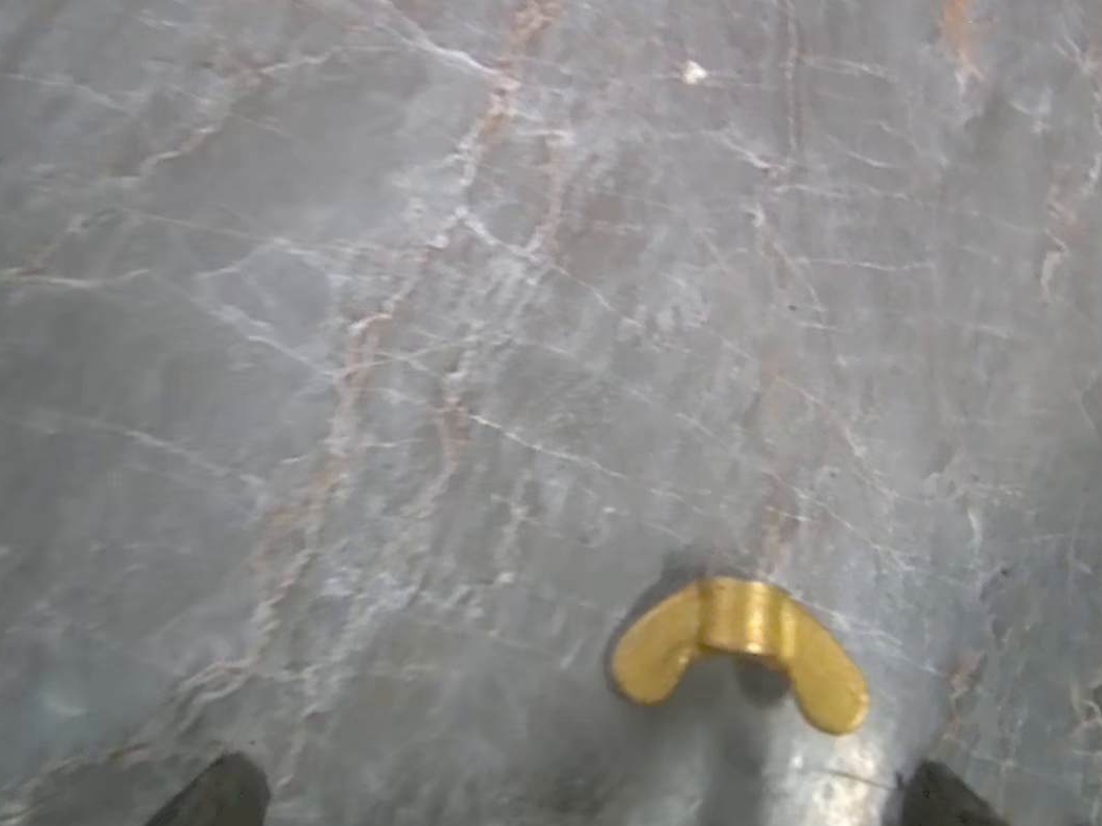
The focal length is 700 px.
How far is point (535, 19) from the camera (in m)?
0.152
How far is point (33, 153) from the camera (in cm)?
12.6
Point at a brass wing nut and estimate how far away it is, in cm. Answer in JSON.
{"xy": [724, 616], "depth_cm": 11.1}
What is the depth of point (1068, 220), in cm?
16.1
